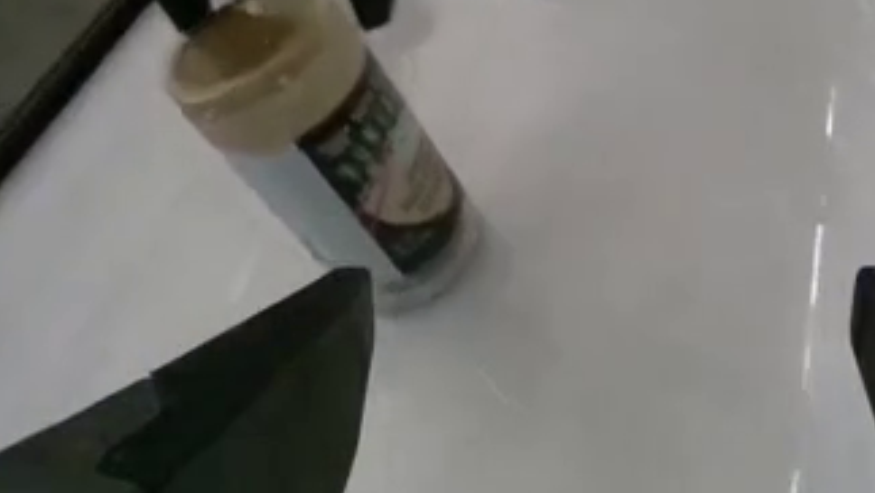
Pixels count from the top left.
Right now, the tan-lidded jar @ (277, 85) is 17 cm from the gripper tips.
